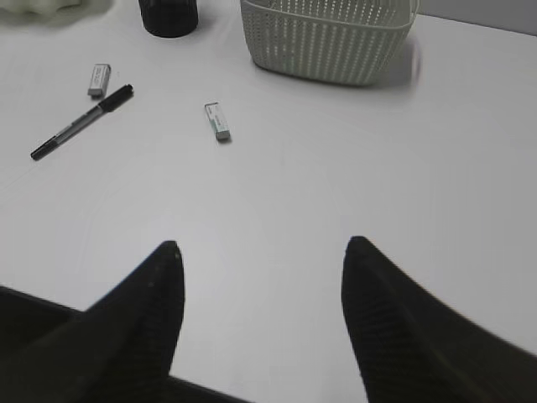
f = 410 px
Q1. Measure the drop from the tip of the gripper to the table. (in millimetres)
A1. 230

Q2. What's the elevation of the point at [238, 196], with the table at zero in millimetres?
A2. 0

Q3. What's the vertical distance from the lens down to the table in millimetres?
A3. 343

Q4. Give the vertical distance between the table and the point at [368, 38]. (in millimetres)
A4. 75

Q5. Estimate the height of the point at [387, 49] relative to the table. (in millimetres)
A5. 62

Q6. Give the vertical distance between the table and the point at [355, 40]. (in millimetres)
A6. 71

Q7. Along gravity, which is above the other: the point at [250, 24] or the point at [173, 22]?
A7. point at [250, 24]

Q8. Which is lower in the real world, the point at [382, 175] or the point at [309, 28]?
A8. point at [382, 175]

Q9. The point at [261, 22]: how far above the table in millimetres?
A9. 72

